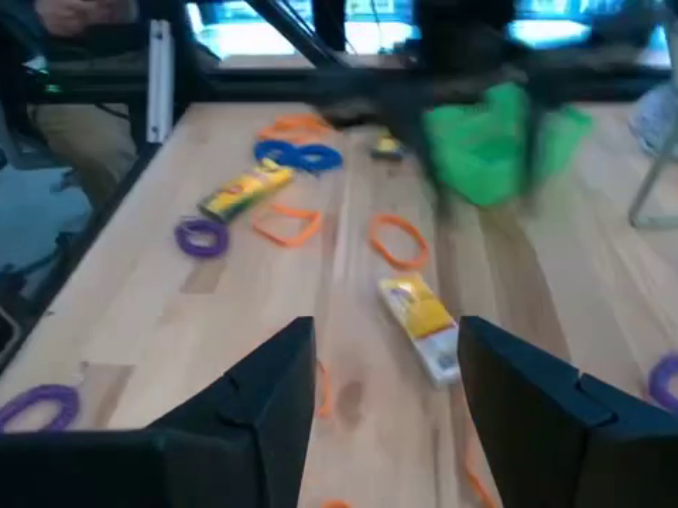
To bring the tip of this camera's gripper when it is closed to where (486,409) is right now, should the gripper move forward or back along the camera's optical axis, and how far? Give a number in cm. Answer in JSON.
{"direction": "back", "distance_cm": 2.1}

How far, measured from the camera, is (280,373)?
7.4cm

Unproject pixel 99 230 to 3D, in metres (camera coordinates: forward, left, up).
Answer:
(0.444, 0.230, 0.022)

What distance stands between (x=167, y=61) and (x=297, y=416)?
1.965 feet

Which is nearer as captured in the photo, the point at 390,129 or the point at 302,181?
the point at 390,129

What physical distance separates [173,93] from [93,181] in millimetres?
654

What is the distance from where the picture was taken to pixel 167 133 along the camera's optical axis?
57.5 cm

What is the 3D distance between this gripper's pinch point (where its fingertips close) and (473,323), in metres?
0.019

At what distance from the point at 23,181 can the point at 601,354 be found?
92.75 inches

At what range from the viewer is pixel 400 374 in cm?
31.2

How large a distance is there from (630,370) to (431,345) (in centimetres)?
13.7

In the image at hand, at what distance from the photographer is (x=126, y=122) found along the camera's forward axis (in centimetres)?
113.6

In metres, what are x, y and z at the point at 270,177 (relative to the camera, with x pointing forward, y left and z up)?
(0.474, 0.070, 0.079)

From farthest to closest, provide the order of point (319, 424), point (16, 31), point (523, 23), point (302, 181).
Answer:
1. point (16, 31)
2. point (302, 181)
3. point (319, 424)
4. point (523, 23)

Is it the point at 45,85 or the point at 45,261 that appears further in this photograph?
the point at 45,85

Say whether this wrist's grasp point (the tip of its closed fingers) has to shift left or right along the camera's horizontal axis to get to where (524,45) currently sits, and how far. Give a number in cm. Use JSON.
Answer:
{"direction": "right", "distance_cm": 8.3}

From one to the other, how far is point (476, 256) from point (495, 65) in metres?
0.186

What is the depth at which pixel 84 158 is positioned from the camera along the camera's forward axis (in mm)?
1098

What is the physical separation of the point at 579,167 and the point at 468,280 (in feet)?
0.732

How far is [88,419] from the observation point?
0.300 m

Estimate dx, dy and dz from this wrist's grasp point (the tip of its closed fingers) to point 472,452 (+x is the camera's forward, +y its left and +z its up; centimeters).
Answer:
(16.2, -6.6, -10.1)

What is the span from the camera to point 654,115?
514 millimetres

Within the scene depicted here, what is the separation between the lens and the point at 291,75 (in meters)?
0.651

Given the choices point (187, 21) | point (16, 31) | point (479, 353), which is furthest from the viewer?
point (16, 31)

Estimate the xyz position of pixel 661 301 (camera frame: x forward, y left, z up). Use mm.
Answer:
(346, -252, -37)

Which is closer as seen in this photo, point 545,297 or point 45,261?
point 545,297

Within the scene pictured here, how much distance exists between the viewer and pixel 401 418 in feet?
0.949
